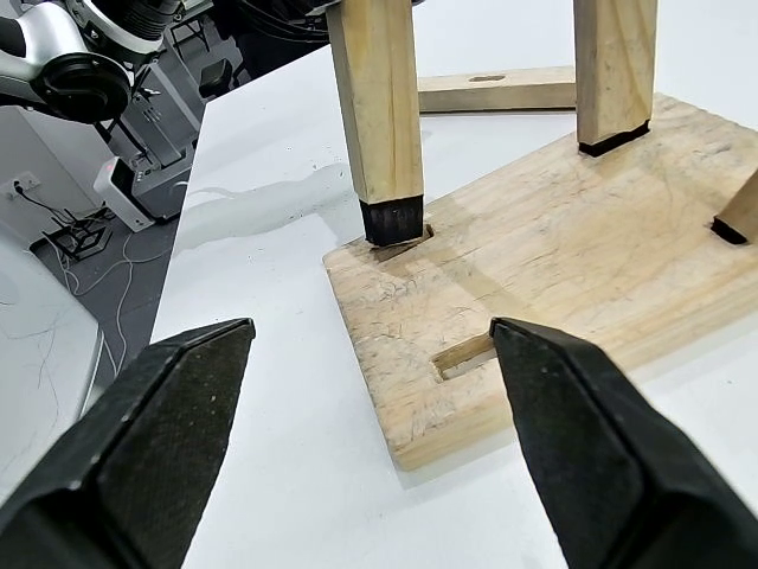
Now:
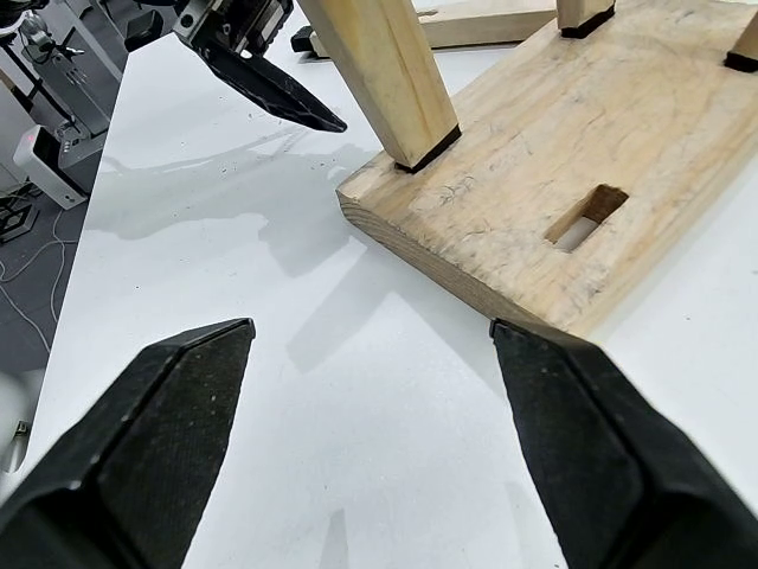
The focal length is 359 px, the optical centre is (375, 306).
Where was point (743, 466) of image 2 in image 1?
out of view
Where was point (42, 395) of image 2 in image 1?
hidden
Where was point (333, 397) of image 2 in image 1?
hidden
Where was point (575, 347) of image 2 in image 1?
on the gripper
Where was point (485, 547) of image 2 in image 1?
out of view
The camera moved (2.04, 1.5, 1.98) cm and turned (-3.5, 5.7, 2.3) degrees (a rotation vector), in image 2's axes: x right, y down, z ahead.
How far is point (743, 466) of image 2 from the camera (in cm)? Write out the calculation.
Match in image 1: out of view, so can't triangulate
Estimated depth ~ 11.1 cm
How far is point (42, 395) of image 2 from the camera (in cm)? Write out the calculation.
Match in image 1: hidden, so can't triangulate
Estimated depth ~ 20.9 cm
